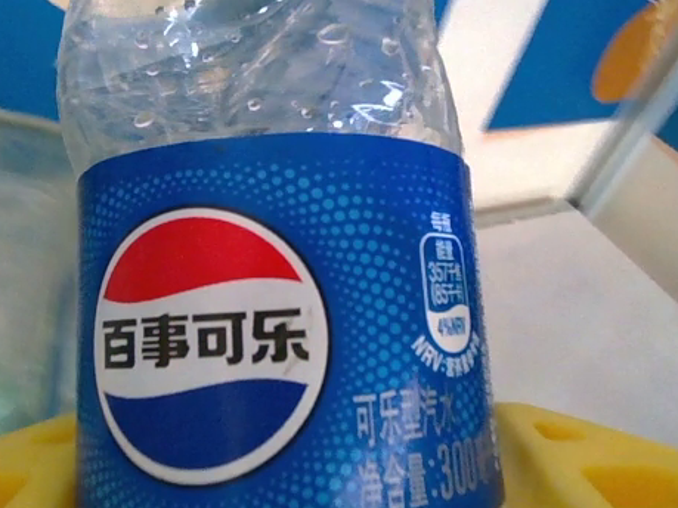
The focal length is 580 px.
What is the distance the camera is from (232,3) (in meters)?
0.077

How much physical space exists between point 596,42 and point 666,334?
0.364m

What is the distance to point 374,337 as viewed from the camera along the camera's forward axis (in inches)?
2.54

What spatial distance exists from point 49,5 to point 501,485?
1.414 feet

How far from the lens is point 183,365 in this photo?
6.2 cm

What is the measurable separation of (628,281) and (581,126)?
219mm

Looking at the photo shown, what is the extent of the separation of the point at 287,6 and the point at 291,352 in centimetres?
4.6

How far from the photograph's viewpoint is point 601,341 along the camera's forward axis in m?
0.698

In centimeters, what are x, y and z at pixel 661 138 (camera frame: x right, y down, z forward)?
(44.9, -16.3, 83.2)

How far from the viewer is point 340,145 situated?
6.6cm

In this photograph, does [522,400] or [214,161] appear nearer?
[214,161]

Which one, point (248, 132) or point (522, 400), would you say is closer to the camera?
point (248, 132)

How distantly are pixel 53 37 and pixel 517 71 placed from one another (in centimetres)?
49.7

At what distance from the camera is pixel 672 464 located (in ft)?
0.245

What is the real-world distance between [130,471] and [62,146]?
0.890 feet

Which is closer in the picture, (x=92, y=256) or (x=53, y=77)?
(x=92, y=256)

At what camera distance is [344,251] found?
65 millimetres

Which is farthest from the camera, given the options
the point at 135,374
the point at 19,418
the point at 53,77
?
the point at 53,77

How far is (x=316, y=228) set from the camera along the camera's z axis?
6.4 centimetres

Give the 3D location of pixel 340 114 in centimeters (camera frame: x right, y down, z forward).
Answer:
(0.0, -1.7, 7.2)

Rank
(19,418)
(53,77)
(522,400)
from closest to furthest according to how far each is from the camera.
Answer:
(19,418) < (53,77) < (522,400)

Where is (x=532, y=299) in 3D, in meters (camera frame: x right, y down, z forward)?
(0.232, 0.053, 0.722)

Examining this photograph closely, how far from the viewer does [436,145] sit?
0.247 ft
